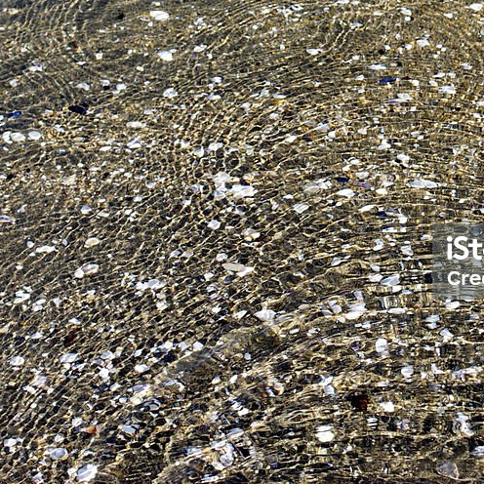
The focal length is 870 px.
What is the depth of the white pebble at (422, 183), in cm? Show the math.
Opposite edges: (409, 184), (438, 184)
Physical span ≈ 13.7 cm
Span in pixels = 438 - 409 = 29 px
Depth = focal length · physical span / span in pixels = 870 · 13.7 / 29 = 411.0 cm
